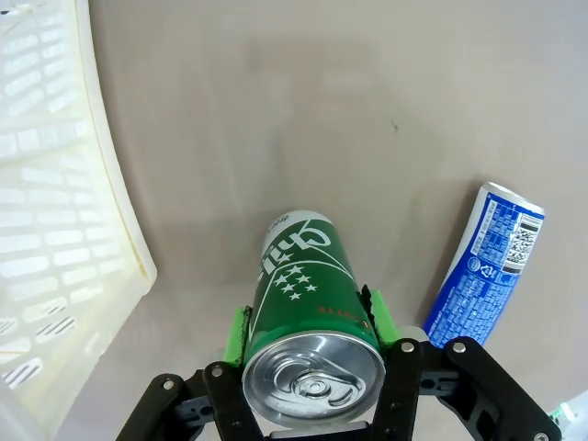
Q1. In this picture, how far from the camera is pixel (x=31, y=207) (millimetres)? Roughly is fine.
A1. Approximately 126 mm.

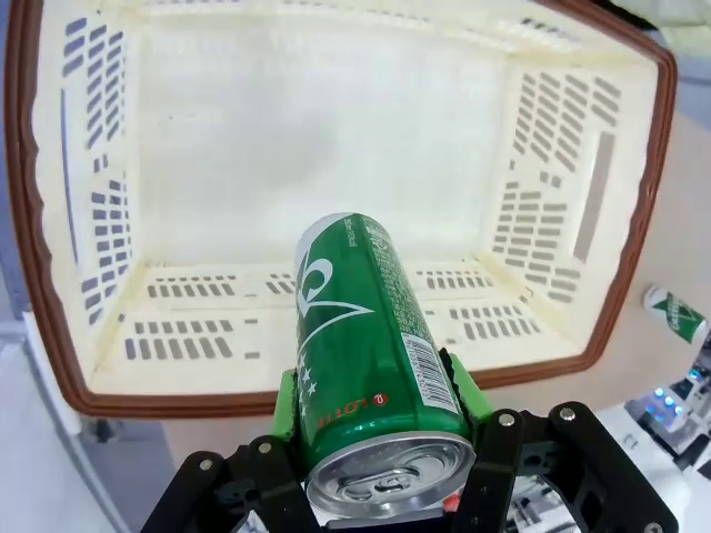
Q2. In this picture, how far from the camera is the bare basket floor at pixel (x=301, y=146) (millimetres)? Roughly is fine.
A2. Approximately 360 mm.

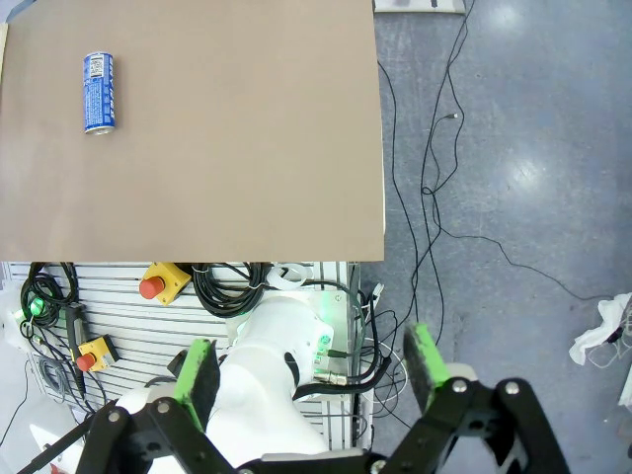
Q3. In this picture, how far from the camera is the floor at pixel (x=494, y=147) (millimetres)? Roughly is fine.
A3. Approximately 1216 mm.

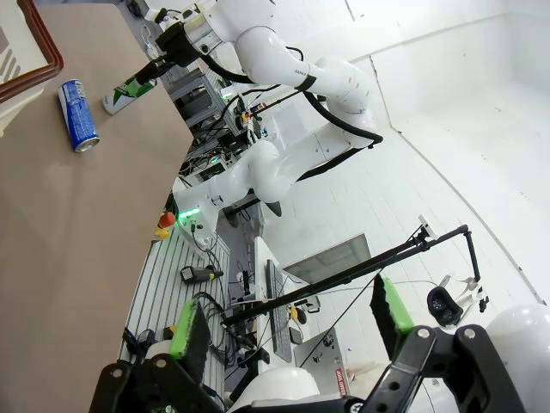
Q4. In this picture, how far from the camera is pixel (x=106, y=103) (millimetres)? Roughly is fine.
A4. Approximately 609 mm.

